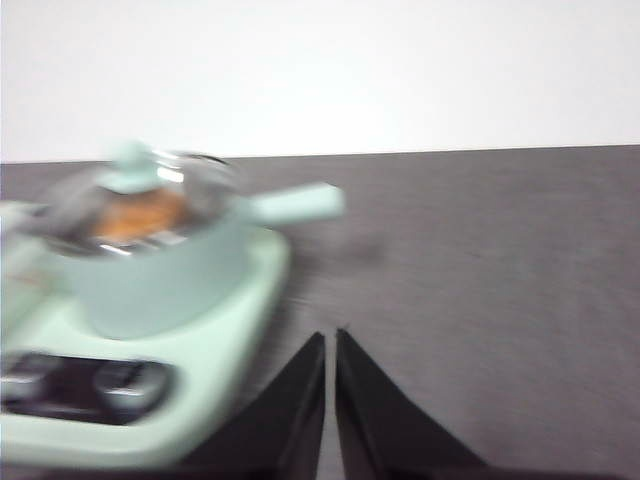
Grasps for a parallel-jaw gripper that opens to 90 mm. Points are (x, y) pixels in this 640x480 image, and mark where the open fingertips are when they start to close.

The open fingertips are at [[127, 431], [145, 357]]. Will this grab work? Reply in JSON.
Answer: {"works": true}

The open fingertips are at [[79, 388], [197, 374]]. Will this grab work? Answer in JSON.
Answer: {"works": true}

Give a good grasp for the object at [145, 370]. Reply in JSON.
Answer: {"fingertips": [[68, 403], [200, 384]]}

